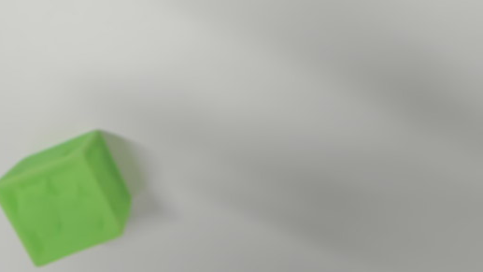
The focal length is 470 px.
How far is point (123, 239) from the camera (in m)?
0.32
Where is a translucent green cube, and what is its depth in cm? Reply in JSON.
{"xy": [64, 197], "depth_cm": 25.8}
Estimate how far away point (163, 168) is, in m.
0.31
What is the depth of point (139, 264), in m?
0.33
